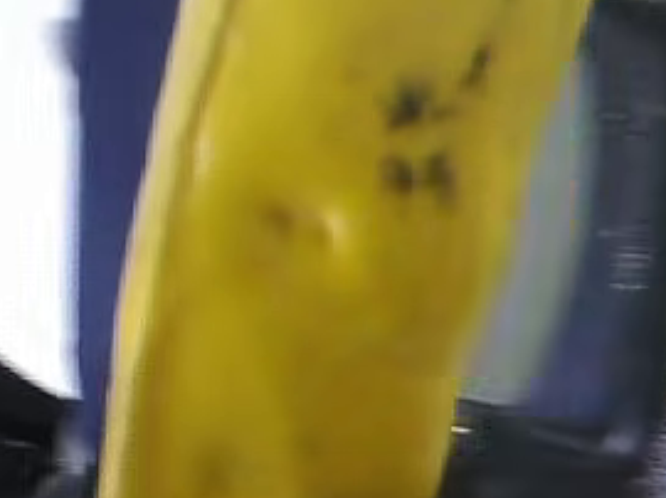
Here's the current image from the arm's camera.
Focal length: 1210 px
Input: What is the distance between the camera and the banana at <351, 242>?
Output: about 8.6 cm
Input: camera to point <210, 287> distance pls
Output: about 8.5 cm
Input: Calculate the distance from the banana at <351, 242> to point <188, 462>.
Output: about 2.0 cm
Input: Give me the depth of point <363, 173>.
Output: about 8.5 cm
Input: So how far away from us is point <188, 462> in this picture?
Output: about 8.8 cm
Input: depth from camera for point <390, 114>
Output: about 8.5 cm
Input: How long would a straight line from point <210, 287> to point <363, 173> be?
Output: about 1.3 cm
